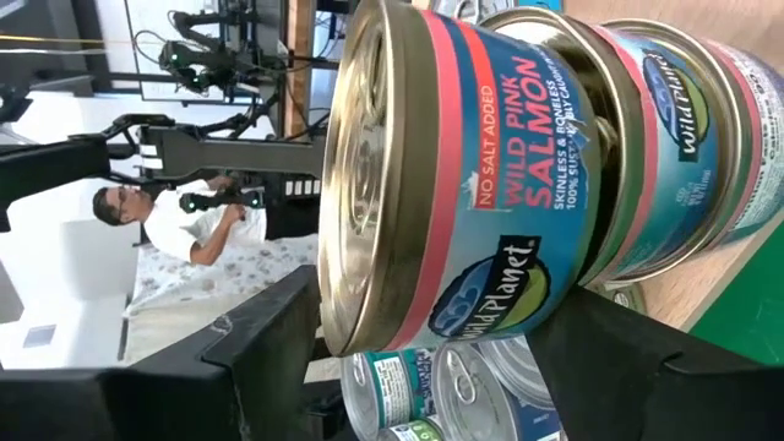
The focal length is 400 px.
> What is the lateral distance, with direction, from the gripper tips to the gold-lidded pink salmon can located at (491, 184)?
right 7 millimetres
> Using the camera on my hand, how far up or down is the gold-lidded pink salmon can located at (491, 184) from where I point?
up 37 millimetres
